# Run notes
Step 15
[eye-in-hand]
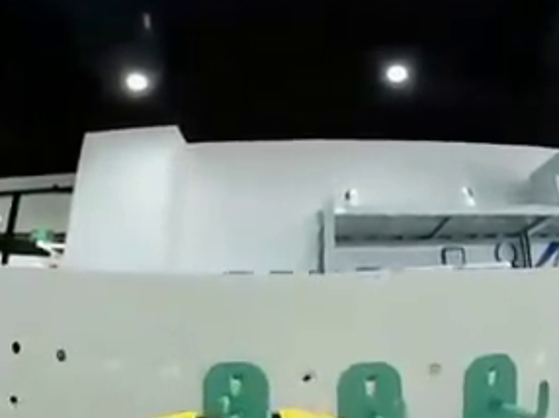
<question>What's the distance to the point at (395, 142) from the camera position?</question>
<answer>3.03 m.</answer>
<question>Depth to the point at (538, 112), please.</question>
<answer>2.86 m.</answer>
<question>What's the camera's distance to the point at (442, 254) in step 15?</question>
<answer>2.63 m.</answer>
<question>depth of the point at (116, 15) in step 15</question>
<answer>2.25 m.</answer>
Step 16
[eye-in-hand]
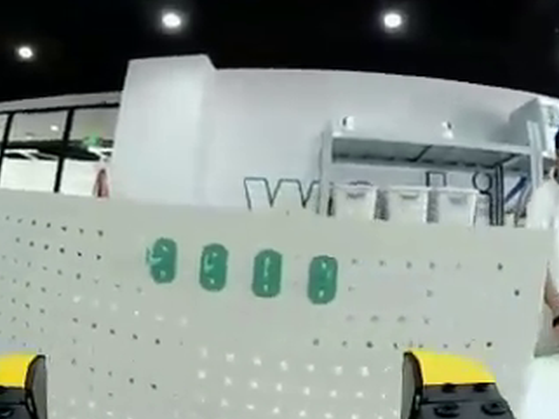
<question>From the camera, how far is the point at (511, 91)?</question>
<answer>2.77 m.</answer>
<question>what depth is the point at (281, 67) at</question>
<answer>3.11 m.</answer>
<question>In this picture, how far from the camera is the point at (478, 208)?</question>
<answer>2.68 m.</answer>
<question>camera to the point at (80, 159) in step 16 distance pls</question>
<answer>3.48 m.</answer>
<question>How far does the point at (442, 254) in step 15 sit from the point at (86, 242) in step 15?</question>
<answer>2.35 m.</answer>
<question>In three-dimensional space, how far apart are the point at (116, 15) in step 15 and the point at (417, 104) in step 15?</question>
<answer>2.18 m.</answer>
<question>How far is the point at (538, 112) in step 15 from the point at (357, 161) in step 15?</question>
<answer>1.66 m.</answer>
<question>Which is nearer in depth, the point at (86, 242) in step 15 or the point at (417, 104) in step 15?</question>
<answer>The point at (86, 242) in step 15.</answer>
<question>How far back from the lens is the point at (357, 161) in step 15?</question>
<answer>2.89 m.</answer>
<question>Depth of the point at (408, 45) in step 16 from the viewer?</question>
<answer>2.74 m.</answer>
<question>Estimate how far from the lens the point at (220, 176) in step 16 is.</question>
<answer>2.87 m.</answer>
